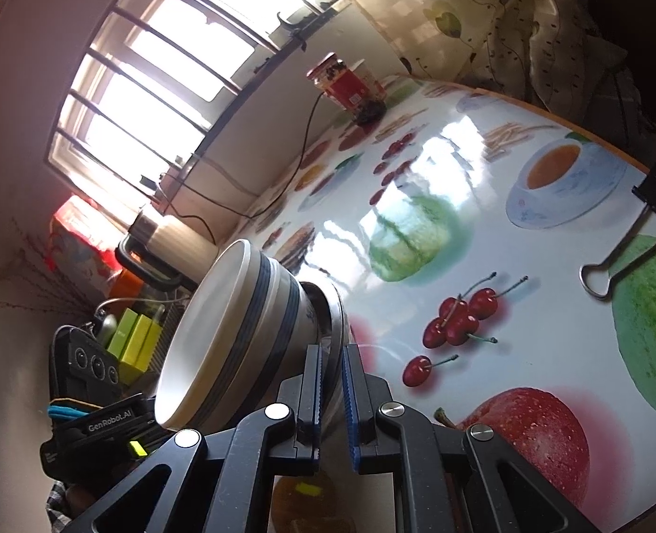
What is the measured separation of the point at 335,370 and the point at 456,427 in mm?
65

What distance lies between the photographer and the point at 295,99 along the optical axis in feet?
1.986

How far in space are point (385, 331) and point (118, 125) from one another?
0.881 m

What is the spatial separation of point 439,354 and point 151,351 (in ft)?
2.416

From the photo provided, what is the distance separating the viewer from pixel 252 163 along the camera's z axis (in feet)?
2.318

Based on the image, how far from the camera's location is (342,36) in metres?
0.507

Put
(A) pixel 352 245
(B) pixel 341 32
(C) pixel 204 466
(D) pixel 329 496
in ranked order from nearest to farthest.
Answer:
(C) pixel 204 466 < (D) pixel 329 496 < (A) pixel 352 245 < (B) pixel 341 32

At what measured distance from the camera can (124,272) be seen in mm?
671

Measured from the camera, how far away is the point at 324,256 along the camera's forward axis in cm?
29.6

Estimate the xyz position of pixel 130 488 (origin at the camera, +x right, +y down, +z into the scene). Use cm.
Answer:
(-4.6, 5.1, 4.1)

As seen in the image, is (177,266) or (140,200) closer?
(177,266)

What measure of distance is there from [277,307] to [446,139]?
238 millimetres

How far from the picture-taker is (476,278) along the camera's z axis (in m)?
0.150

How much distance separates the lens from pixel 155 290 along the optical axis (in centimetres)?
75.5

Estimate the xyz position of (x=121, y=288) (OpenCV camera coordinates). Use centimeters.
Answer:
(-59.4, 5.8, 68.1)

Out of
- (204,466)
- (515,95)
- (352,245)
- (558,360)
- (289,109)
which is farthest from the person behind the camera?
(289,109)

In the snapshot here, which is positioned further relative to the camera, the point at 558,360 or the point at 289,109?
the point at 289,109

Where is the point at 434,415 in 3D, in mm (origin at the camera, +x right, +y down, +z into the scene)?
(53, 73, 123)

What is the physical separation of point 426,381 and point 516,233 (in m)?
0.099

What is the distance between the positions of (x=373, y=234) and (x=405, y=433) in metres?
0.203

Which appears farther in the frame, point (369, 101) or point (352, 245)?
point (369, 101)

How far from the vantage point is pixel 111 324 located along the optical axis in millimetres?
624

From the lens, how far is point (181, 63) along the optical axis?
571 mm
